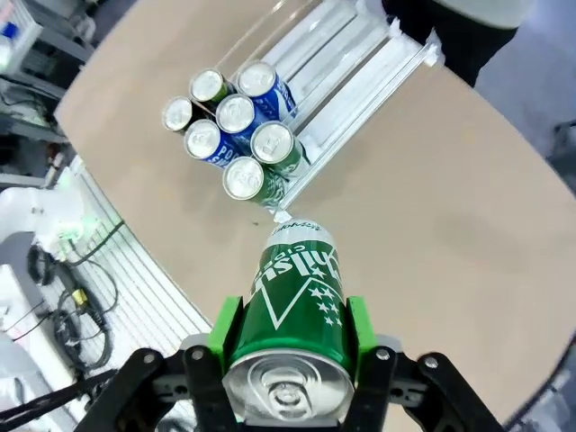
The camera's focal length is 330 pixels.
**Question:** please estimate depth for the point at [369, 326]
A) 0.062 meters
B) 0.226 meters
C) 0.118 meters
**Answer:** C

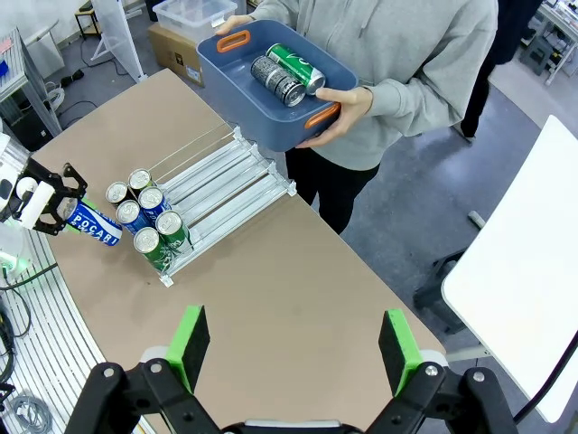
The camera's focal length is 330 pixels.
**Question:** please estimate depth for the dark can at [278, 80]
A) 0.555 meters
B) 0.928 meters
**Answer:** A

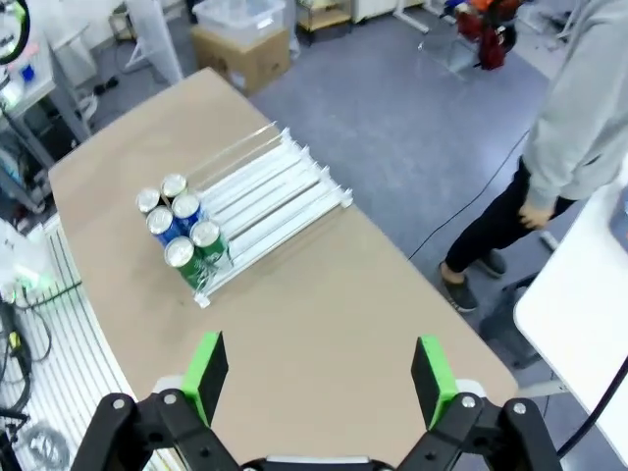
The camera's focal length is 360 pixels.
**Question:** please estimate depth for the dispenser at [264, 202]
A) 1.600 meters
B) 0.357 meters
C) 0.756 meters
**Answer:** C

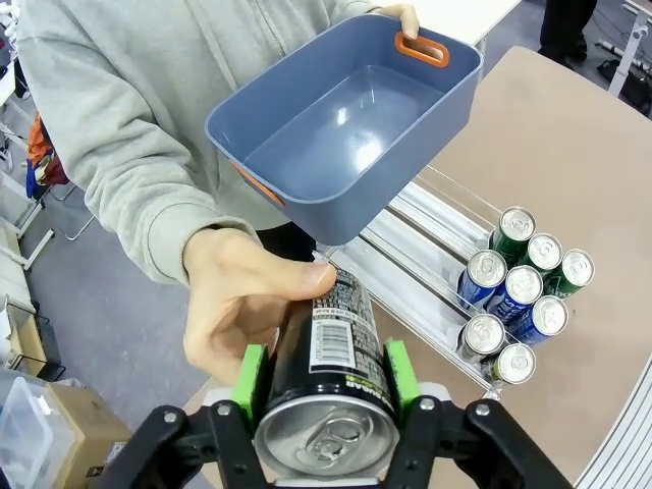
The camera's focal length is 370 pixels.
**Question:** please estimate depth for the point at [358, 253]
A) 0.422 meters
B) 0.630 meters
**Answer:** B

